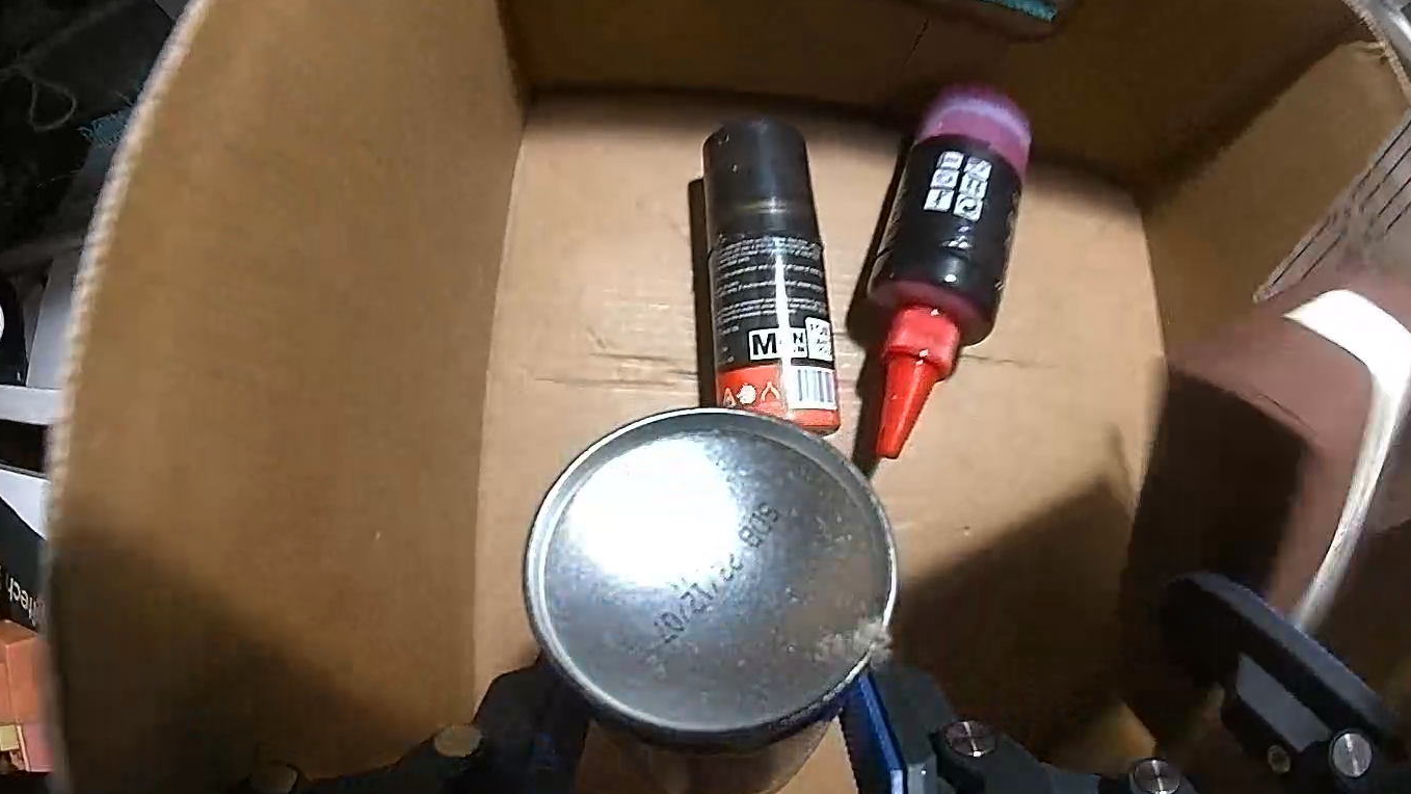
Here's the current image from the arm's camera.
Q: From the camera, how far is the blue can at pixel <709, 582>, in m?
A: Approx. 0.072 m
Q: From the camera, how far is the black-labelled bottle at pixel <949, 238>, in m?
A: Approx. 0.171 m
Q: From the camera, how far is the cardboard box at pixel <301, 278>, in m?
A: Approx. 0.079 m
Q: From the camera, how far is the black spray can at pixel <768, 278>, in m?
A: Approx. 0.170 m
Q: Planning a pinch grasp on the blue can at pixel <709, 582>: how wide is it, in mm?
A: Approx. 44 mm
